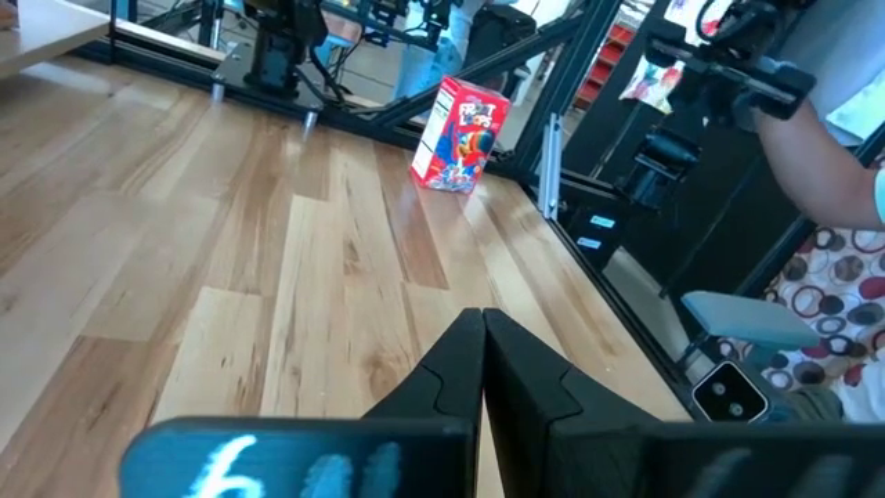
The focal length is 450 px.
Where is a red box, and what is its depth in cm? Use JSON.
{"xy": [468, 112], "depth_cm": 48.7}
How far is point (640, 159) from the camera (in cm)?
73.0
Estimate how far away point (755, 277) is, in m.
1.934
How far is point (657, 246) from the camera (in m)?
2.626
